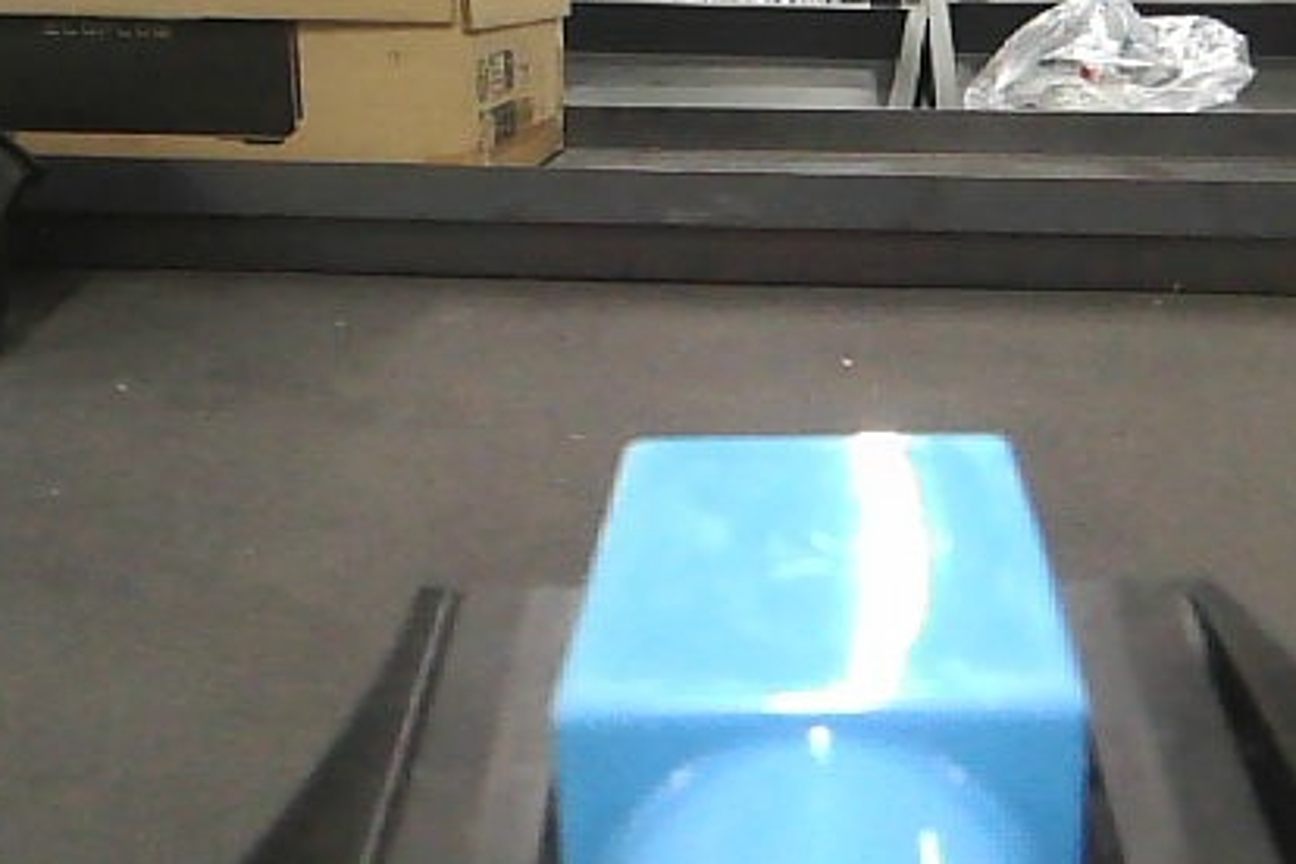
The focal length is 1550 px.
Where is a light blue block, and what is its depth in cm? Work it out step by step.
Pixel: (821, 705)
Edges: (558, 757), (1084, 757)
Apparent size = 1084 - 558 = 526 px
Actual size ~ 2.8 cm
Distance = focal length * actual size / apparent size = 1550 * 2.8 / 526 = 8.3 cm
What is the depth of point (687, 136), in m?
1.190
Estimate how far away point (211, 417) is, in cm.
81.2
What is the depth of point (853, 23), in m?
1.776
